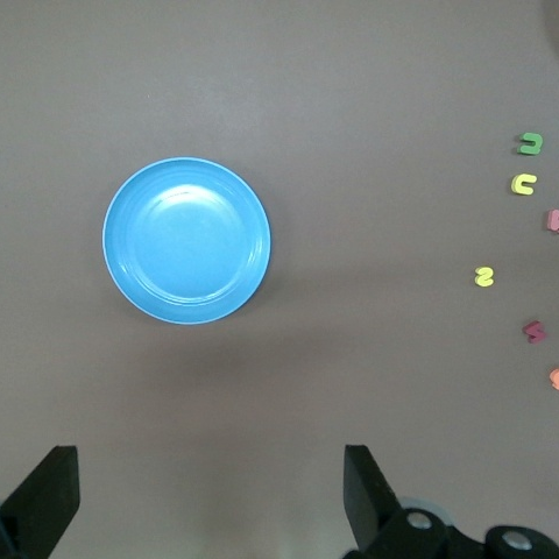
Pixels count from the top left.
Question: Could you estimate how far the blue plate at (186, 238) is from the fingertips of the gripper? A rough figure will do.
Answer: Approximately 403 millimetres.

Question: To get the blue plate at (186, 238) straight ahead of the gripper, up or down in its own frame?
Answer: Up.

